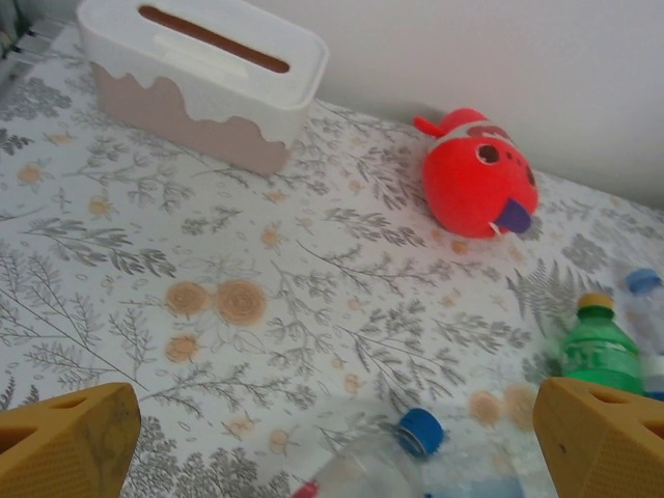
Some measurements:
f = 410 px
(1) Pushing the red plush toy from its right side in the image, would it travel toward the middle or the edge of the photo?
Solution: the middle
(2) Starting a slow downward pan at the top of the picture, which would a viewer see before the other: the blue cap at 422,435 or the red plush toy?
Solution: the red plush toy
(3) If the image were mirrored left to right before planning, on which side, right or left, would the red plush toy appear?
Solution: left
